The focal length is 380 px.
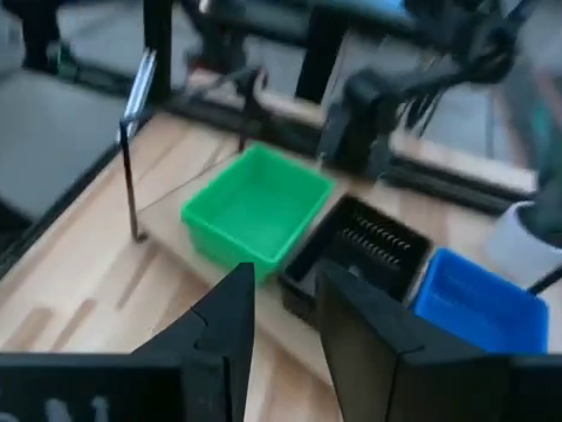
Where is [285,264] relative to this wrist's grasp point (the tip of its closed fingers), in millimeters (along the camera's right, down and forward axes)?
(2, 34, 270)

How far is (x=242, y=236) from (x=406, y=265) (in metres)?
0.196

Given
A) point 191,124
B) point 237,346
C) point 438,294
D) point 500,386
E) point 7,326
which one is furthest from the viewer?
point 191,124

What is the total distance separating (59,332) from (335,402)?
0.992 feet

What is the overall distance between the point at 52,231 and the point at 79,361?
1.683 ft

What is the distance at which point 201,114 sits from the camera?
2.249 ft

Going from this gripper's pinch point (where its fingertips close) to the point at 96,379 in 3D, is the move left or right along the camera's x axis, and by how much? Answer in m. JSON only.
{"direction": "left", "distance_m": 0.018}

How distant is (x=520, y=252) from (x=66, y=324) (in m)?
0.603

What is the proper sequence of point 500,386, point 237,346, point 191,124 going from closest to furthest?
point 500,386 → point 237,346 → point 191,124

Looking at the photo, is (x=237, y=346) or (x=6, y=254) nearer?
(x=237, y=346)

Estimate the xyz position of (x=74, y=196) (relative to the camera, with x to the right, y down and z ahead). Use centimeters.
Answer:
(-29.2, -2.1, 51.0)

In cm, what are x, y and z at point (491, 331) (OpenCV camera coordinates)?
(22.6, 13.0, 42.8)

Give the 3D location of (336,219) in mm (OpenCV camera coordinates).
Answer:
(64, 10, 456)

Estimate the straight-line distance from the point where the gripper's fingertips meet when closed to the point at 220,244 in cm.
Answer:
29.1

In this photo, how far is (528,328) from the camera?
1.338ft

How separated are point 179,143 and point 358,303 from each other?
0.605m

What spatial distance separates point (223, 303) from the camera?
75mm

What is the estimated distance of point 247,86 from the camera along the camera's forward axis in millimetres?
577

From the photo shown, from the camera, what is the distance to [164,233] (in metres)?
0.449

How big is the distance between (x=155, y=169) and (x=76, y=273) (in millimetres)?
210

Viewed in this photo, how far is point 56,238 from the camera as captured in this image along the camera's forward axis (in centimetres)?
45.9

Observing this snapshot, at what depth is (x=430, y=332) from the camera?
68 millimetres

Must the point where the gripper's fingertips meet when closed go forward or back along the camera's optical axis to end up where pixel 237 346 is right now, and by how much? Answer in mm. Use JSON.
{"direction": "back", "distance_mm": 45}

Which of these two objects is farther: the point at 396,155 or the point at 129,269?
the point at 396,155

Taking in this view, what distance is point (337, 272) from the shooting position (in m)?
0.096

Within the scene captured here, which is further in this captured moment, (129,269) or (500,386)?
(129,269)

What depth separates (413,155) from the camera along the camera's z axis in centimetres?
74.6
